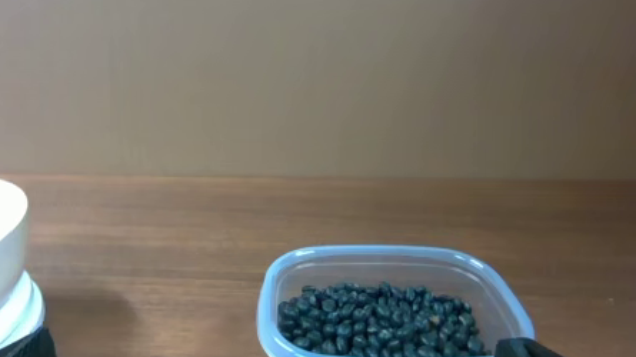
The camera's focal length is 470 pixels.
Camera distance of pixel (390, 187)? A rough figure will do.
approx. 62 centimeters

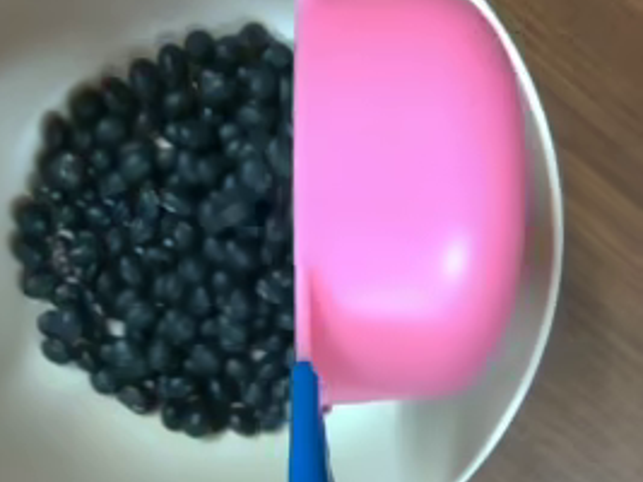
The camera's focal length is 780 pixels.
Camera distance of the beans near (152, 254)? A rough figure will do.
approx. 22 centimeters

